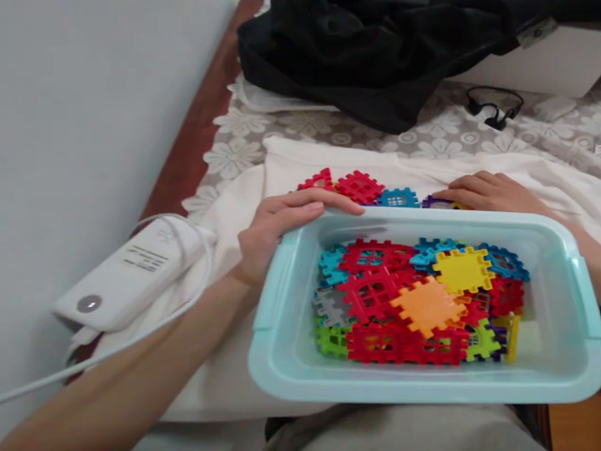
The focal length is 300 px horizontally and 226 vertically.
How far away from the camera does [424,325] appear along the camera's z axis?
21.7 centimetres

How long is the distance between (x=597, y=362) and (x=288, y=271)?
0.236 meters

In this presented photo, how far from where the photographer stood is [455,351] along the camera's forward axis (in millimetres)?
221

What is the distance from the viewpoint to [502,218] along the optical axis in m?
0.212

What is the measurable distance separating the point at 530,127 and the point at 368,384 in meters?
0.508

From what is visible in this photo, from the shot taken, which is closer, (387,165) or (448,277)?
(448,277)

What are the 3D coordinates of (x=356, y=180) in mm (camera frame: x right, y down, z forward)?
(70, -77, 391)

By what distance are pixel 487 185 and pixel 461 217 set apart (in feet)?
0.392

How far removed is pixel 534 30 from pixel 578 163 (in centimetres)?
23.9

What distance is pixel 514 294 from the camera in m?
0.246

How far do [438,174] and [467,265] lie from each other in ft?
0.658

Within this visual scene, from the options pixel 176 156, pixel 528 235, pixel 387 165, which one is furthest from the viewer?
pixel 176 156

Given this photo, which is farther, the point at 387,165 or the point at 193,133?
the point at 193,133

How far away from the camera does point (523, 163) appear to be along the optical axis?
34.8cm

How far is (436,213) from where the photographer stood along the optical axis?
23.3 centimetres

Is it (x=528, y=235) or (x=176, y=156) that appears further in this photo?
(x=176, y=156)

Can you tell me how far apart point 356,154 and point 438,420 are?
0.485m

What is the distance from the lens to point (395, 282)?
0.245m

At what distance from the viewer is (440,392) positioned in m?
0.172

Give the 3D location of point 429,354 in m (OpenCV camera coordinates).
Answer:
(0.107, 0.150, 0.239)

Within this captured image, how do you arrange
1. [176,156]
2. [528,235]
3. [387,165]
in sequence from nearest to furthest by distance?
[528,235] → [387,165] → [176,156]

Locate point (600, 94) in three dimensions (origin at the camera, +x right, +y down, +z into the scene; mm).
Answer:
(517, -320, 393)

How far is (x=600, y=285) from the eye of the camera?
22.8 cm
